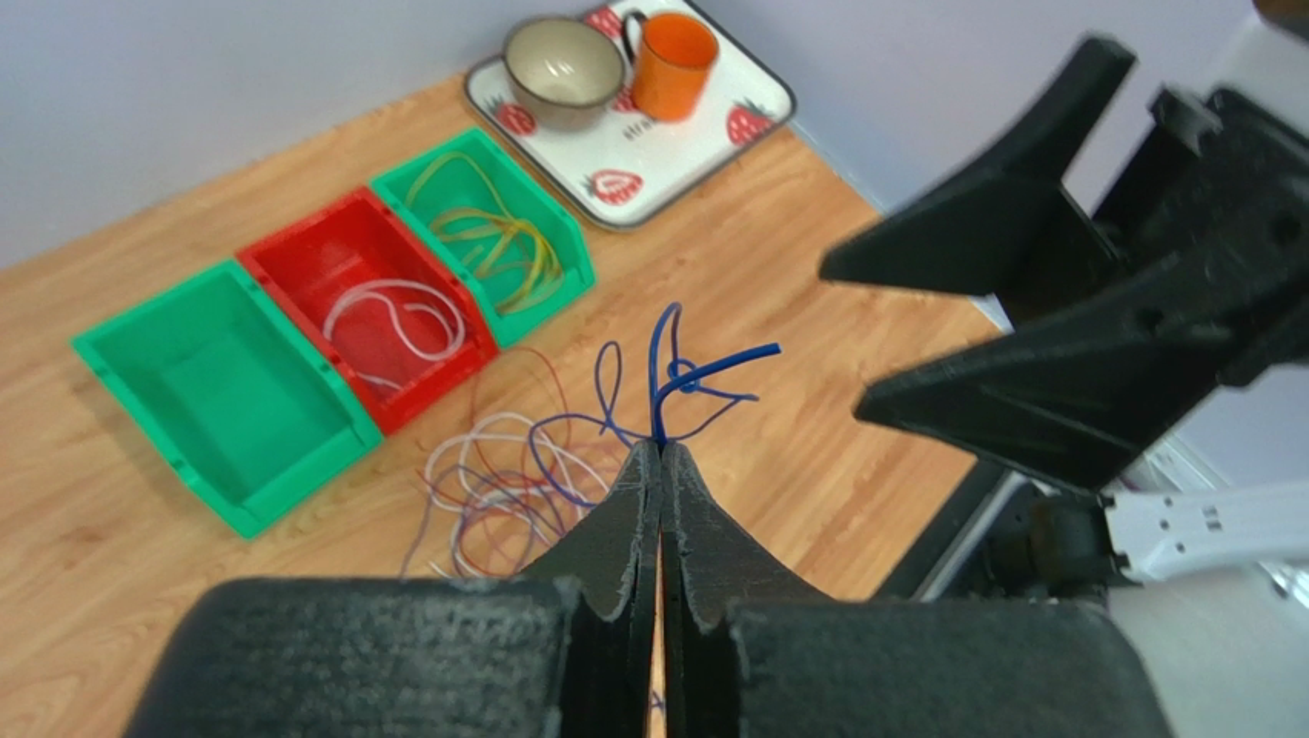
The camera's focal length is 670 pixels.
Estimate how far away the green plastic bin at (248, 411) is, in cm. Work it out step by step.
True size ≈ 18.1 cm
Edges: (155, 299), (312, 490)
Size in pixels = √((312 - 155)² + (490 - 299)²) = 247 px
Distance = focal length · true size / size in pixels = 670 · 18.1 / 247 = 49.1 cm
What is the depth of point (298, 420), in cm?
55.0
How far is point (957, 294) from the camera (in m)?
0.273
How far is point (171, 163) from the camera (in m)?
0.580
